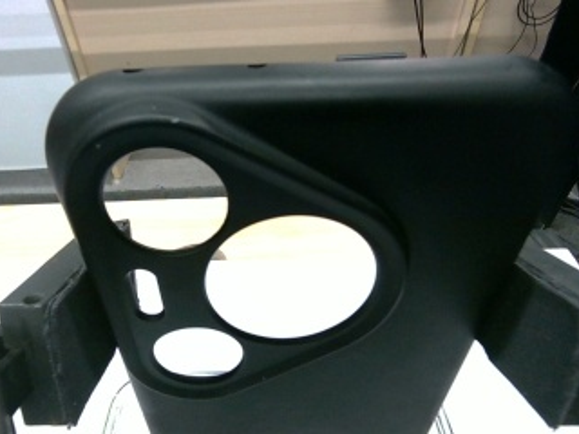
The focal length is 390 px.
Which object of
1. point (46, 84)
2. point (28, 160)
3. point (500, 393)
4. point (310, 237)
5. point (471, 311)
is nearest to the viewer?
point (471, 311)

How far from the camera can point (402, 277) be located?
0.073 m

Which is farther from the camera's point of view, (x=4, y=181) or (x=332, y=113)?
(x=4, y=181)

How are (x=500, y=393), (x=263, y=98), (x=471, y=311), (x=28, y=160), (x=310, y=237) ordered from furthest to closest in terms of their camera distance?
(x=28, y=160)
(x=310, y=237)
(x=500, y=393)
(x=471, y=311)
(x=263, y=98)

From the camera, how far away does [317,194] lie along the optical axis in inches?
2.40

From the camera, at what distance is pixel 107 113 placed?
5.4 centimetres

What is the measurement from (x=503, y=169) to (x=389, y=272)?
2.4cm

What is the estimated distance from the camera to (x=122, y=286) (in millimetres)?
68

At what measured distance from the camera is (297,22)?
3.727ft

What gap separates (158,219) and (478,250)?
278 millimetres

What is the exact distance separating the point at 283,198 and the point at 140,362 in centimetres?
4.7

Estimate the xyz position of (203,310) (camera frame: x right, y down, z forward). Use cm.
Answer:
(-1.6, 1.8, 7.3)

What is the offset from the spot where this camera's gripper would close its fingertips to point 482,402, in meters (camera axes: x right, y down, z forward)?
(0.090, 0.081, 0.079)

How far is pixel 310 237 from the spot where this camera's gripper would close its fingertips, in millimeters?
172

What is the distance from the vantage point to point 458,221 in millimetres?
68

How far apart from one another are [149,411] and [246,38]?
1.216 metres

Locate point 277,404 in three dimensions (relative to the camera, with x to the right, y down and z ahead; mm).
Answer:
(-3, 42, 87)

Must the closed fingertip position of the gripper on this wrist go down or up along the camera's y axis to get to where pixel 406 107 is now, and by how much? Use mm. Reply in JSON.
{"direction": "up", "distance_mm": 22}

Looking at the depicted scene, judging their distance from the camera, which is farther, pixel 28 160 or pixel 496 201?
pixel 28 160

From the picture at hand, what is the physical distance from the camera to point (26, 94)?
1.168m

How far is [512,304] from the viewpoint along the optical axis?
77mm

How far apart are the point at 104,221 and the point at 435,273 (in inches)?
2.31

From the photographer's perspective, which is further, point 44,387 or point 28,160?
point 28,160

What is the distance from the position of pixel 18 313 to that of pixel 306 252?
221 millimetres

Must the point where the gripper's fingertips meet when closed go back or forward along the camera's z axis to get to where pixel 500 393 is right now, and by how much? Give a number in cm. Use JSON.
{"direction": "forward", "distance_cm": 8.2}

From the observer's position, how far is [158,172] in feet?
4.855

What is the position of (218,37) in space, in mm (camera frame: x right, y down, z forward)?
(-212, -532, 1144)
